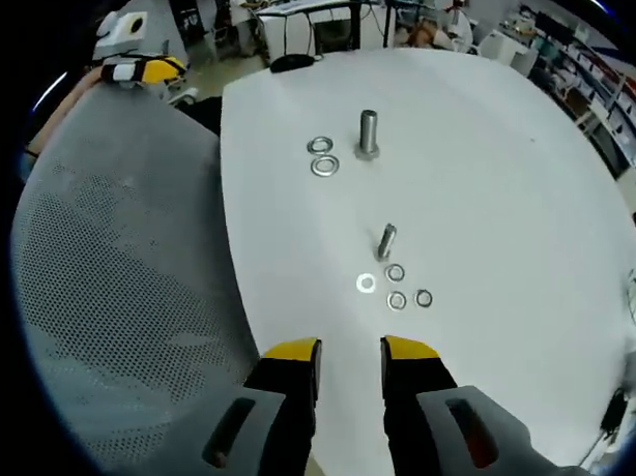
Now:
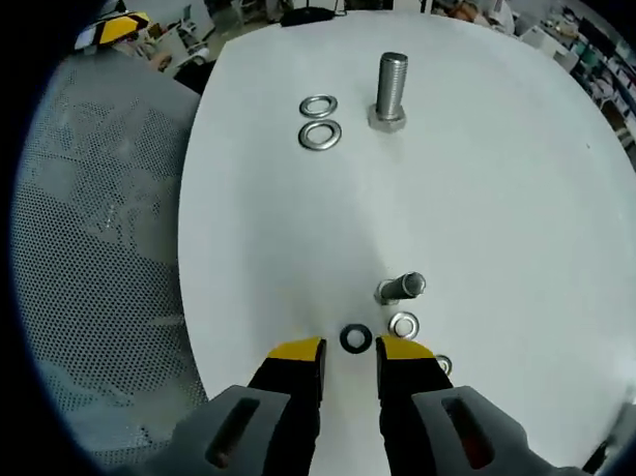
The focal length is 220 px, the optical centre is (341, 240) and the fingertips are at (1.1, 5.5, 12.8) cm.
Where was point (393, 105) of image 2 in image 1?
[370, 143]
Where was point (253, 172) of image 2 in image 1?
[281, 193]
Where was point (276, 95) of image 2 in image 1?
[284, 138]
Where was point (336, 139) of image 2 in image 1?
[335, 168]
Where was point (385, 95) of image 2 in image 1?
[365, 138]
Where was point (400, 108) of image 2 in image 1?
[375, 145]
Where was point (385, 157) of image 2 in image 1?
[371, 178]
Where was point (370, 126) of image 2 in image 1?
[356, 158]
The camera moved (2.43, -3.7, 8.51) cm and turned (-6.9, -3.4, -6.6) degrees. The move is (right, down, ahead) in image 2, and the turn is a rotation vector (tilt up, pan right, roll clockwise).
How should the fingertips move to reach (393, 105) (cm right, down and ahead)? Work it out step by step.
Match in image 1: (370, 143)
Lens distortion: too large to triangulate
Depth by eye ≈ 14.1 cm
Right of the camera ≈ 3.9 cm
Down from the camera ≈ -10.4 cm
Offset = (right, down, depth) − fingertips = (3.9, -10.4, 14.1) − (1.1, 5.5, 12.8) = (2.8, -15.9, 1.3) cm
Would closing now pinch that exact spot? no
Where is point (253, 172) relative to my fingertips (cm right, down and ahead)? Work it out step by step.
Match in image 1: (281, 193)
Lens distortion: too large to triangulate
Depth by eye ≈ 16.0 cm
Right of the camera ≈ -7.1 cm
Down from the camera ≈ -5.5 cm
Offset = (right, down, depth) − fingertips = (-7.1, -5.5, 16.0) − (1.1, 5.5, 12.8) = (-8.2, -11.0, 3.2) cm
Would closing now pinch that exact spot? no
